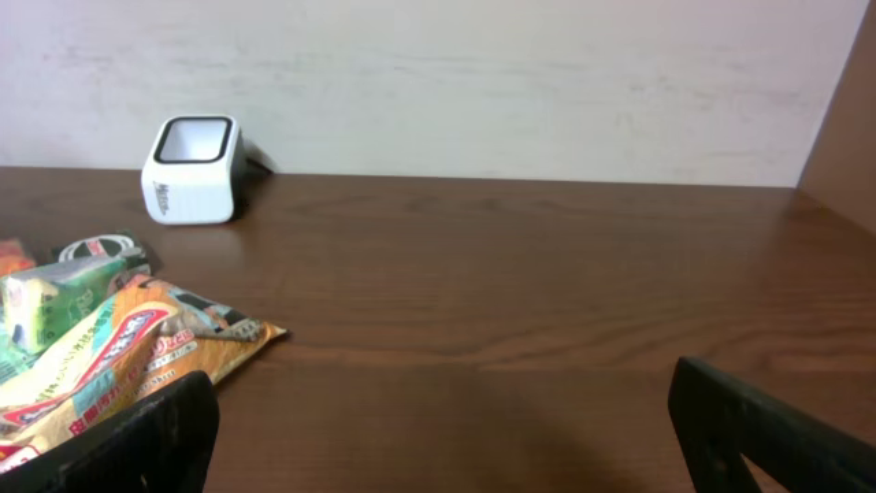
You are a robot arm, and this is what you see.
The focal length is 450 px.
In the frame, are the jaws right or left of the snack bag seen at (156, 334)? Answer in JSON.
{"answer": "right"}
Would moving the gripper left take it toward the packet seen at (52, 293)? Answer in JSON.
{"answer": true}
